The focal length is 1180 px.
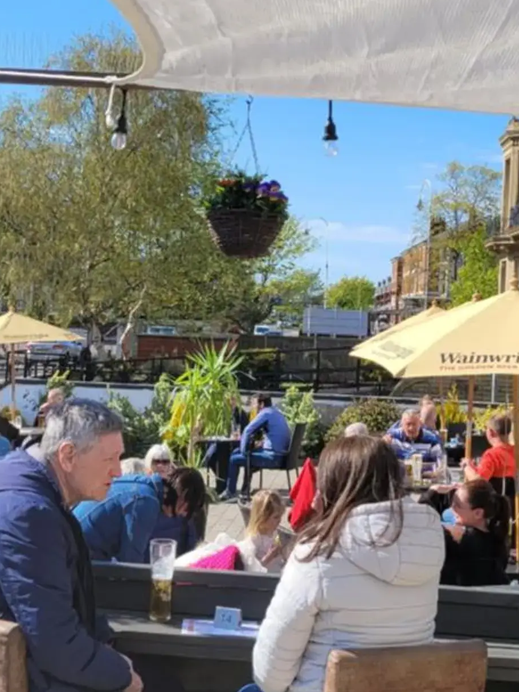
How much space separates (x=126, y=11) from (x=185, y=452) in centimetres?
1057

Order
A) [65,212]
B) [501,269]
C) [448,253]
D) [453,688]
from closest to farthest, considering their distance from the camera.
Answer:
[453,688]
[65,212]
[501,269]
[448,253]

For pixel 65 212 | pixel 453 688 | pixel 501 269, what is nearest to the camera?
pixel 453 688

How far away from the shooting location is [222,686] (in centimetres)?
379

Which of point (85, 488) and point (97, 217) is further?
point (97, 217)

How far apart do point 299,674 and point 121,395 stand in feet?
42.7

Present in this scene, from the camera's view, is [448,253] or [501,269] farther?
[448,253]

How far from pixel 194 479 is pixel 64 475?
291cm

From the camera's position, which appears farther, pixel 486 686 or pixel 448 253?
pixel 448 253

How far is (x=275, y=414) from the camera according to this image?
41.9 feet

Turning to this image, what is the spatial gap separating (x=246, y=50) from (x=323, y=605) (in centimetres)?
145

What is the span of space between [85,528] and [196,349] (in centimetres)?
2281

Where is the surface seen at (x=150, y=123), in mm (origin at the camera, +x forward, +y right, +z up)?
(26613, -2467, 5043)

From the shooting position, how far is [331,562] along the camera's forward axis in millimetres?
3122

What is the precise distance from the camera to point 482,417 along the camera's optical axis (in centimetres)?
1499

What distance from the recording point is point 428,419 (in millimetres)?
12497

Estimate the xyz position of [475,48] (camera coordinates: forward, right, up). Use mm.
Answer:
(2476, 459, 633)

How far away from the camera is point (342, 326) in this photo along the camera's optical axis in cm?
3709

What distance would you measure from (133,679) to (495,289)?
39382 millimetres

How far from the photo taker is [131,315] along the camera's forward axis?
2851cm

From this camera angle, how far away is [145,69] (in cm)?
276

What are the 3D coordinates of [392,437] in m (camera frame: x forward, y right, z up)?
(11.24, 1.26, -0.85)

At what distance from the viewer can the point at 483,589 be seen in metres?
3.83
